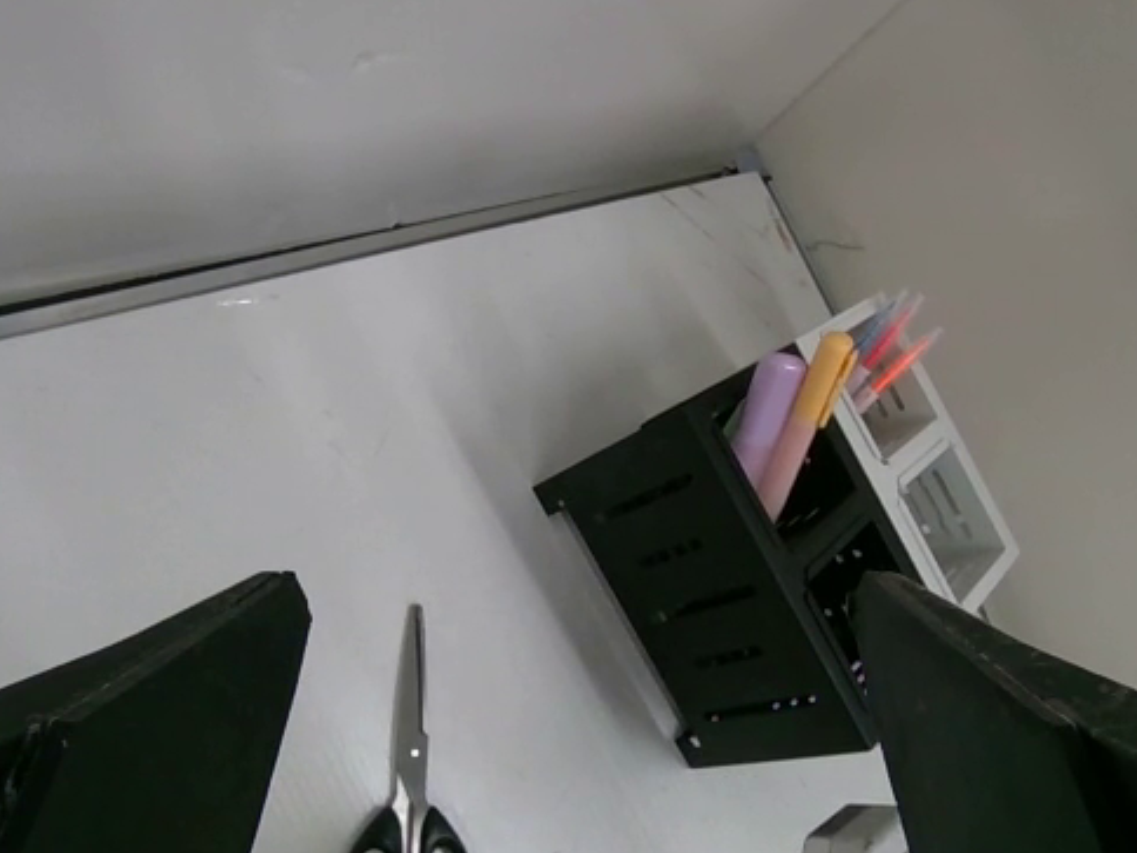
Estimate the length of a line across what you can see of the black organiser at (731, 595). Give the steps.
Actual size ~ 18.7 cm
Edge pixels: (661, 414), (850, 750)
Size in the image = sqrt((850 - 661)**2 + (750 - 414)**2) = 386 px
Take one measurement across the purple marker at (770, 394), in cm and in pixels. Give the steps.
Actual size ~ 5.7 cm
Edge pixels: (741, 464), (787, 356)
Size in the image = sqrt((787 - 741)**2 + (464 - 356)**2) = 117 px
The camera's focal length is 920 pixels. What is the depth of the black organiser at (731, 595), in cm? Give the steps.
Depth = focal length * actual size / size in the image = 920 * 18.7 / 386 = 44.6 cm
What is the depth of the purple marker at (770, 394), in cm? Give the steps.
Depth = focal length * actual size / size in the image = 920 * 5.7 / 117 = 44.8 cm
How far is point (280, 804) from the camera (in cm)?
39.2
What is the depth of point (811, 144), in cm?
75.8
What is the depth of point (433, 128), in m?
0.483
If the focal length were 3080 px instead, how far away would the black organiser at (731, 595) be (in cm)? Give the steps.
Depth = focal length * actual size / size in the image = 3080 * 18.7 / 386 = 149.2 cm
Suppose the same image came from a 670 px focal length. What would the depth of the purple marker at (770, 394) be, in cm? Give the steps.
Depth = focal length * actual size / size in the image = 670 * 5.7 / 117 = 32.6 cm
